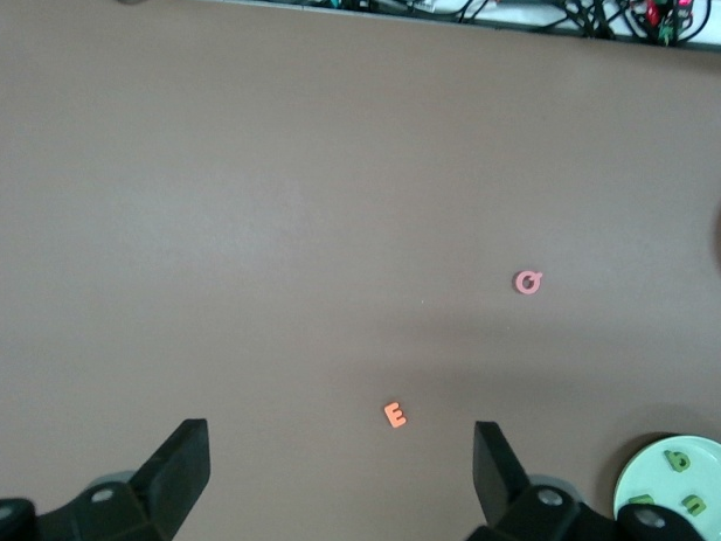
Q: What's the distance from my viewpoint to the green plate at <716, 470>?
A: Roughly 0.629 meters from the viewpoint.
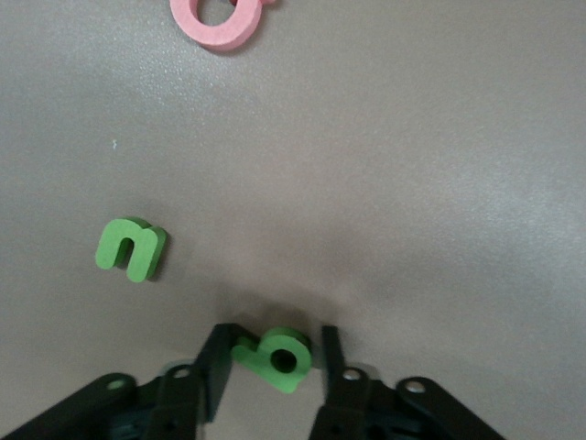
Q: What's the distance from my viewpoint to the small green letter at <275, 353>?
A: Roughly 0.153 meters from the viewpoint.
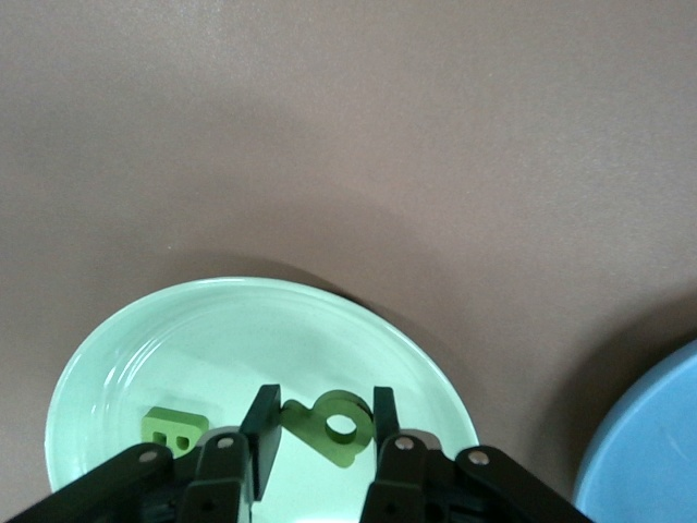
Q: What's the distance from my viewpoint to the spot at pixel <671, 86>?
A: Roughly 0.162 meters from the viewpoint.
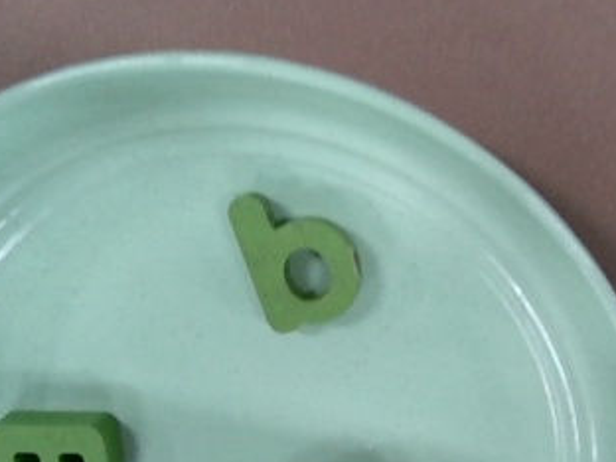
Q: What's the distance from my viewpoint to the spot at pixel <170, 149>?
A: Roughly 0.177 meters from the viewpoint.
